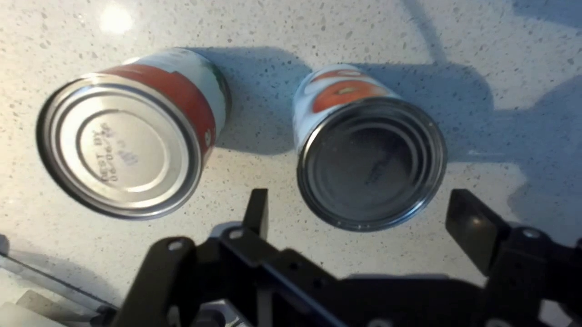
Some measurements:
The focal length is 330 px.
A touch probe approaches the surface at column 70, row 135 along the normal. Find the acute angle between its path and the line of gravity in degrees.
8
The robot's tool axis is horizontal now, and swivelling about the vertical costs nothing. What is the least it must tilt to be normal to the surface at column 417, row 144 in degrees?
89
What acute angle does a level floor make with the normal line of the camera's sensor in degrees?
65
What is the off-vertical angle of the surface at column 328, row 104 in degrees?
1
